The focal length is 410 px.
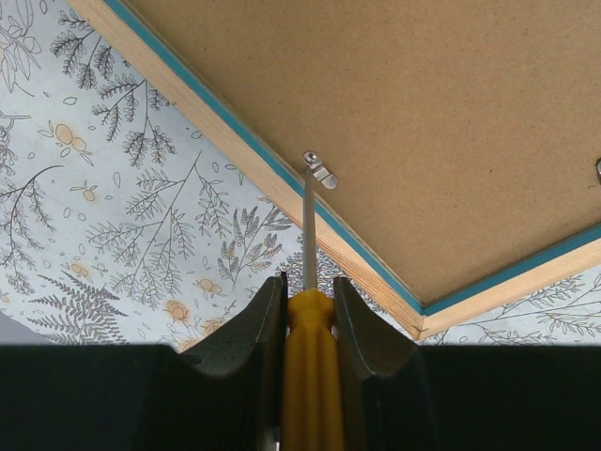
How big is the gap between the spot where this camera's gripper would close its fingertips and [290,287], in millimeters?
129

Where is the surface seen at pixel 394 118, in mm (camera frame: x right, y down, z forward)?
(44, -49, 186)

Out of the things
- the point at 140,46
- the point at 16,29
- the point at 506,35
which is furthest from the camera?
the point at 16,29

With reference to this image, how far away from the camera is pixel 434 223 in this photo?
0.692 ft

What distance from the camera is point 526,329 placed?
24.7 cm

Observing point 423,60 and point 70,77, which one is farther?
point 70,77

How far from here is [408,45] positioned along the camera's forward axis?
0.549ft

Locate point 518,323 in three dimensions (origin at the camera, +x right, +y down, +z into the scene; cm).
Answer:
(13.8, 6.2, 24.7)

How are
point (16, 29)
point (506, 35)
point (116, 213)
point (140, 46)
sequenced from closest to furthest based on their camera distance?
point (506, 35) < point (140, 46) < point (16, 29) < point (116, 213)

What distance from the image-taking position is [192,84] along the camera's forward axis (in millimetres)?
195

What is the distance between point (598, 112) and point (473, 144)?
5.0cm

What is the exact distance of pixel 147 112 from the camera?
22.7 cm

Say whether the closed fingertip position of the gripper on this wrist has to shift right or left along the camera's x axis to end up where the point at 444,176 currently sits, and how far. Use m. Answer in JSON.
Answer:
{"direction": "right", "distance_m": 0.066}

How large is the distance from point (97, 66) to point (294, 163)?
0.117 metres

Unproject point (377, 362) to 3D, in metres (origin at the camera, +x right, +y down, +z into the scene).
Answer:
(0.014, 0.024, 0.069)

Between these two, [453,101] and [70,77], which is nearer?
[453,101]

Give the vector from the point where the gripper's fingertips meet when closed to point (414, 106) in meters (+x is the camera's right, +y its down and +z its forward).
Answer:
(0.047, -0.074, 0.031)

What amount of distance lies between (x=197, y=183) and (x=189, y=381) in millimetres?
212

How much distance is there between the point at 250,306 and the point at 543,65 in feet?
0.491

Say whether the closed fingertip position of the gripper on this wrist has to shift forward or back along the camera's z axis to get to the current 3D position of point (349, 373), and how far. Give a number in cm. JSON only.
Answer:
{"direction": "back", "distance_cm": 7.1}

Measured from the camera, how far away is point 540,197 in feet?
0.619

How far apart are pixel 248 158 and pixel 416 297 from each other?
0.129 metres

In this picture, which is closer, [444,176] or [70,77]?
[444,176]

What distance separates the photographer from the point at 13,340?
40.6cm

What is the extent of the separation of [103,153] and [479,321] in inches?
10.13

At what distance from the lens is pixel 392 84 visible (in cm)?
17.7

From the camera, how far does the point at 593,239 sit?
0.609 ft
